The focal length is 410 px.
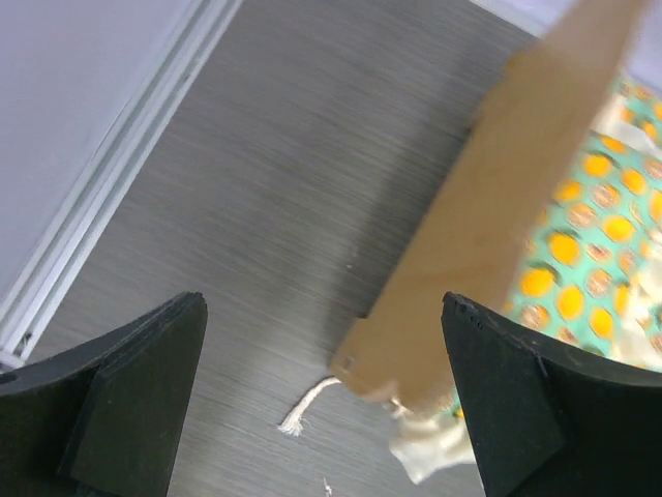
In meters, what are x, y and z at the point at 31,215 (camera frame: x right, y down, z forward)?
(-0.293, -0.034, 0.391)

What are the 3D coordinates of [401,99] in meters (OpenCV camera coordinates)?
(0.083, -0.180, 0.483)

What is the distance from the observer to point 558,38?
34.0cm

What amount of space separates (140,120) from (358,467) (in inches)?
16.95

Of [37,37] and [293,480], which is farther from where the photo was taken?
[293,480]

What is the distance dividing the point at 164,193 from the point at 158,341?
0.353m

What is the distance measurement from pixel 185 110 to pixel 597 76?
378 mm

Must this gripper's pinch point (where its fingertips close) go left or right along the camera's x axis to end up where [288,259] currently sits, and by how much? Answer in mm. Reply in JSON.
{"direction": "left", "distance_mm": 43}

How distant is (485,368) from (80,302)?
0.407 meters

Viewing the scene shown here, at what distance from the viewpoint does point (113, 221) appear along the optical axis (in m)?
0.411

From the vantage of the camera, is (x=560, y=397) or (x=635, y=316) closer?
(x=560, y=397)

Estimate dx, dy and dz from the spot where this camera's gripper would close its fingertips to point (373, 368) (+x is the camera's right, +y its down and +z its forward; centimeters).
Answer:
(3.3, 6.6, 14.2)

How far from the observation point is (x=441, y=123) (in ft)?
1.596

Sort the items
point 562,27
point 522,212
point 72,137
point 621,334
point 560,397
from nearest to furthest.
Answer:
point 560,397, point 522,212, point 621,334, point 562,27, point 72,137

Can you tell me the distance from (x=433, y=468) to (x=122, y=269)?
1.105ft

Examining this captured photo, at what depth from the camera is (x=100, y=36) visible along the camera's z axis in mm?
370

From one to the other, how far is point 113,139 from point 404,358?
0.376 metres

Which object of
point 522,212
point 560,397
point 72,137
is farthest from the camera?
point 72,137

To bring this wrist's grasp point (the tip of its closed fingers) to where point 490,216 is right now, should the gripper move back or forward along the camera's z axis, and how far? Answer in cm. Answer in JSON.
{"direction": "forward", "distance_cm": 11.1}

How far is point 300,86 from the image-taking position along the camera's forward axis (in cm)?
46.5

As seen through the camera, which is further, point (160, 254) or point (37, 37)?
point (160, 254)

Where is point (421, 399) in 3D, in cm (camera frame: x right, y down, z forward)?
(4.7, 7.7, 21.1)

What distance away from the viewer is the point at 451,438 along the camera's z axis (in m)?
0.305

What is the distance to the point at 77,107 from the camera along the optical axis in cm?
38.2

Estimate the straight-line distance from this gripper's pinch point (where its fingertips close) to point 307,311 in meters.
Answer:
0.284

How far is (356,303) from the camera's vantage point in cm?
43.8

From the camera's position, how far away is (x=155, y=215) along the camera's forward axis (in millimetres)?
418
